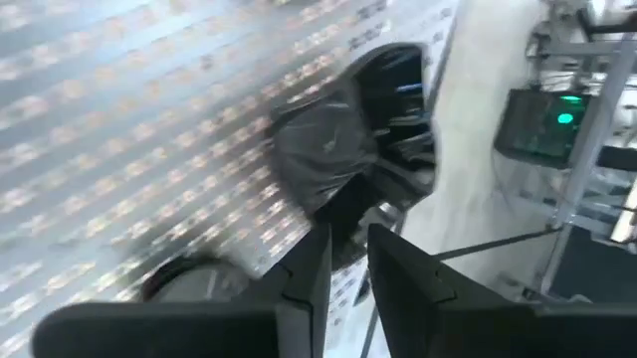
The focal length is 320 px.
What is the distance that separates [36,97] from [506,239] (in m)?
3.287

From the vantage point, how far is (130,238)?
0.261 metres

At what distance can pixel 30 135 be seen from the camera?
0.206m

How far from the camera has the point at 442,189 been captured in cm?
203.7

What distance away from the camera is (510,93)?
2.224 meters

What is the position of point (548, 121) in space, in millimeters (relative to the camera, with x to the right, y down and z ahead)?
(1449, -379, 2033)

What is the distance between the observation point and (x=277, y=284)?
0.211 ft

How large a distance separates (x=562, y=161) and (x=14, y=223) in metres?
2.426

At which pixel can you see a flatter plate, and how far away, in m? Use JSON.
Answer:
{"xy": [189, 283], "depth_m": 0.287}

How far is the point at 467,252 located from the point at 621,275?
0.974 meters

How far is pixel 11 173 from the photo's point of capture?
20.6 centimetres

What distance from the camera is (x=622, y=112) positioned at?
5.522 feet

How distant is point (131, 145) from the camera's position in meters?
0.243

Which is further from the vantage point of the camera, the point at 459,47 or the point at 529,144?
the point at 529,144

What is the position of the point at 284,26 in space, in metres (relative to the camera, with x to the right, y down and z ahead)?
(-0.032, -0.138, 0.286)

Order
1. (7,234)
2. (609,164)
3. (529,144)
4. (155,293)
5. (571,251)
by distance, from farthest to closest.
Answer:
1. (571,251)
2. (529,144)
3. (609,164)
4. (155,293)
5. (7,234)

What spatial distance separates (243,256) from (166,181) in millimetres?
108

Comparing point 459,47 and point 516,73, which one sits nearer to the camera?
point 459,47

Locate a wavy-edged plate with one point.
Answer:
(328, 149)
